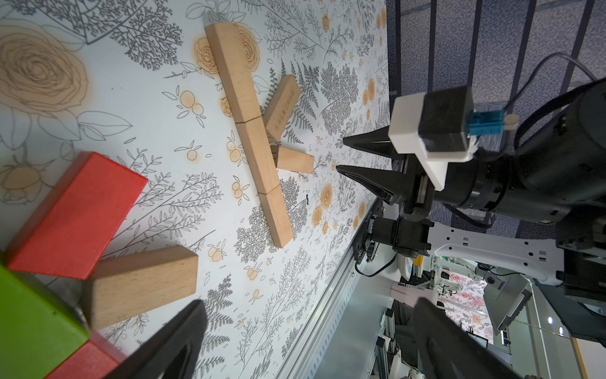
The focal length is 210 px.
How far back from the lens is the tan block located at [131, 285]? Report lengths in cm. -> Close to 13.1 centimeters.
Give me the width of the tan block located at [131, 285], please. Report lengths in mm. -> Something like 37 millimeters.
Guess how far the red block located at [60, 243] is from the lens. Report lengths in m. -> It's roughly 0.105 meters from the lens.
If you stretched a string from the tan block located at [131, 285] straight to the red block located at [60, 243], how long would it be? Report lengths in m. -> Around 0.042 meters, point to point.
